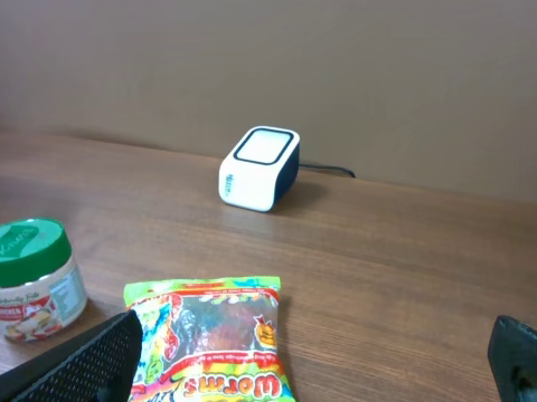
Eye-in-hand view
**The white barcode scanner — how far ahead of the fingertips along the approach axis? Measure in metres.**
The approach depth from the fingertips to the white barcode scanner is about 0.405 m.

**would 0.28 m of forward travel leave the gripper short of the green-lidded jar**
no

**From the end effector's own viewpoint, up or down to point at the candy bag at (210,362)?**
To aim directly at the candy bag, the end effector must shift, in its own camera frame, down.

**How far off is the candy bag from whoever took this picture? Measure in metres.**
The distance between the camera and the candy bag comes out to 0.252 m.

**Compute the lateral displacement of the green-lidded jar from the center of the fingertips. Measure in metres.**
Relative to the jaws, the side-to-side position of the green-lidded jar is 0.224 m left.

**Compared with the jaws, is the candy bag on the left or the right?**
To line up with the candy bag, the gripper must shift left.

**Quick one: is the white barcode scanner leftward of the tool tip?**
yes

